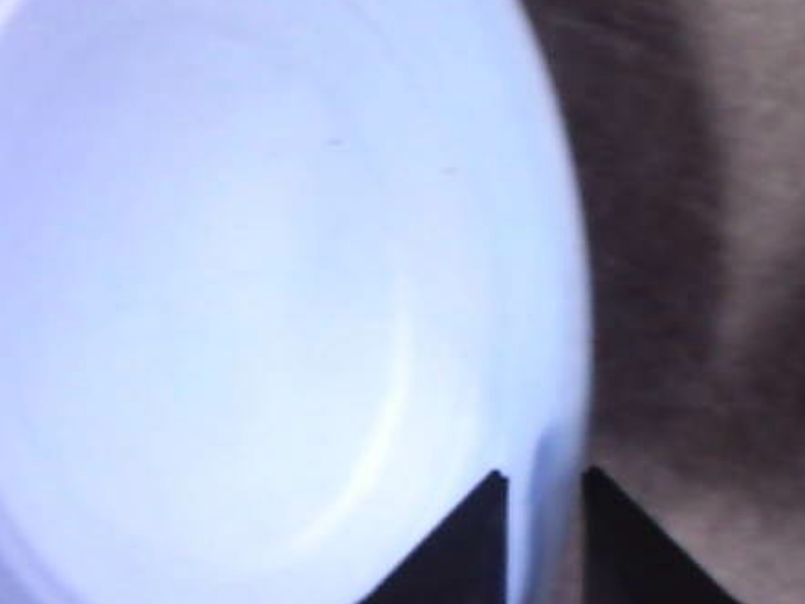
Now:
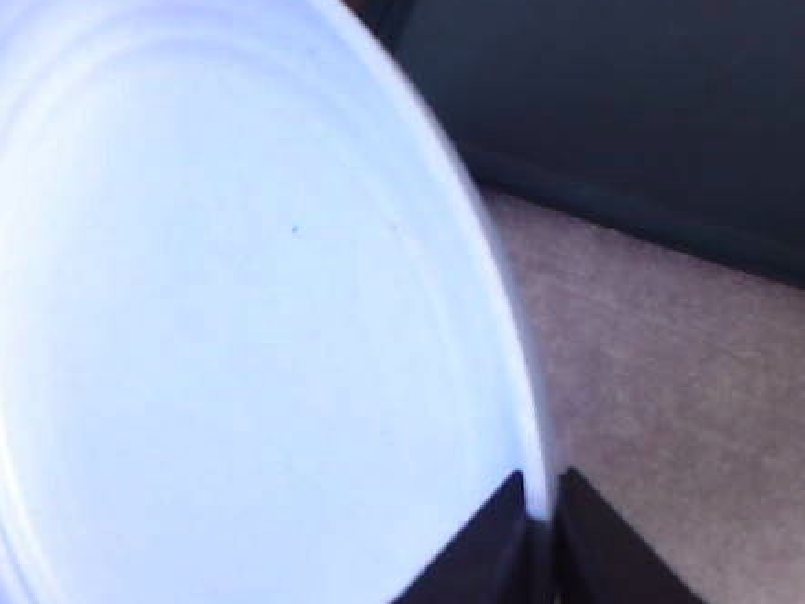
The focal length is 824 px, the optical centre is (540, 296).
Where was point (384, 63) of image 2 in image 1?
moved
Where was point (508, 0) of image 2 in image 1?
out of view
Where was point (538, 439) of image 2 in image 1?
moved
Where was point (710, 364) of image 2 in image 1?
out of view
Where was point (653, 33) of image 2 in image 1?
out of view
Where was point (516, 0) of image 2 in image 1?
out of view
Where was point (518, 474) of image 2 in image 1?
on the gripper
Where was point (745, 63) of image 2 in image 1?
out of view
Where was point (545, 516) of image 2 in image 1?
on the gripper
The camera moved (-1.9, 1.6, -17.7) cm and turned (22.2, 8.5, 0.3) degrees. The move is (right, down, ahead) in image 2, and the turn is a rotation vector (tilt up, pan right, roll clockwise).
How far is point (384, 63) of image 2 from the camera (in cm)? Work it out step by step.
Same point in image 1: it moved, so can't triangulate
Depth ≈ 11.1 cm
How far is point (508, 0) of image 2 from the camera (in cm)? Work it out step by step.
Same point in image 1: out of view, so can't triangulate
Depth ≈ 34.8 cm
